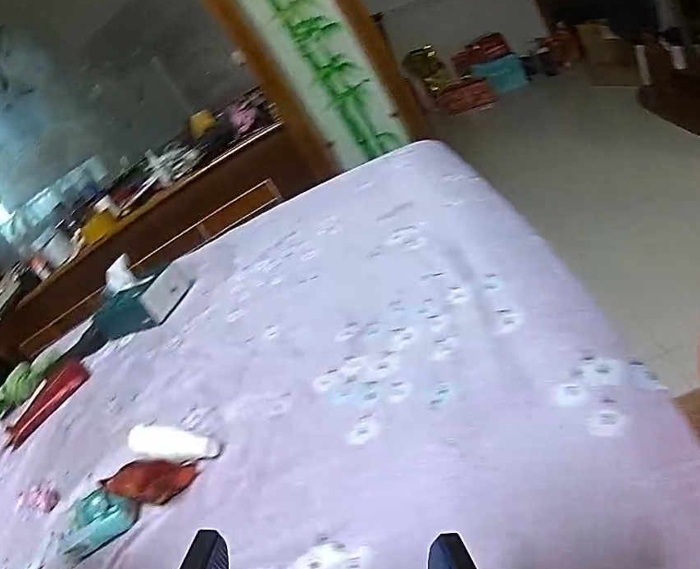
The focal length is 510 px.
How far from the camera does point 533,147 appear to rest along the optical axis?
267.1 cm

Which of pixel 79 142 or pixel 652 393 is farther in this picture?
pixel 79 142

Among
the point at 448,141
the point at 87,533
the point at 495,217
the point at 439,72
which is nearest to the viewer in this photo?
the point at 87,533

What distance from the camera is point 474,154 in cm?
297.8

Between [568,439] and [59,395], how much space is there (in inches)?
26.35

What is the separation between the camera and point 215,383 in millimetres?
441

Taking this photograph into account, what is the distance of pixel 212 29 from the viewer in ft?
3.743

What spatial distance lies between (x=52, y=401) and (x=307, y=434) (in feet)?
1.657

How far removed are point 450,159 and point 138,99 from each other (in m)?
0.952

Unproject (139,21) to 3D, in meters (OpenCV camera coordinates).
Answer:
(-0.522, -0.731, 1.125)

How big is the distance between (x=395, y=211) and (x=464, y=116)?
11.599 feet

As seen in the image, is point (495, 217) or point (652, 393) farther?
point (495, 217)

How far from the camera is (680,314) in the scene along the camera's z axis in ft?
4.044

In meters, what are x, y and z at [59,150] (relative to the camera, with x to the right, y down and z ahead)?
(-0.820, -0.441, 1.268)

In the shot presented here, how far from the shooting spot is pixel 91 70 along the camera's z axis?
1174 millimetres

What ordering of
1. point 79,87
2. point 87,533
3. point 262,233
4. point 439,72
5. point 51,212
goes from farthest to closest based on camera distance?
point 439,72
point 51,212
point 79,87
point 262,233
point 87,533

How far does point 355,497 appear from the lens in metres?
0.257

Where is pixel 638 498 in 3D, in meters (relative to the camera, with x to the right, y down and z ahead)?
(0.123, 0.081, 0.172)

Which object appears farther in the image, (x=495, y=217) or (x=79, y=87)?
(x=79, y=87)

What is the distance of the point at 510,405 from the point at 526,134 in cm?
300.9

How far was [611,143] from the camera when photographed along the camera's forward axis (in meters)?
2.341

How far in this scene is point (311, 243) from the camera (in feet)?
2.027

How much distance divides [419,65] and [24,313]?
381.7cm
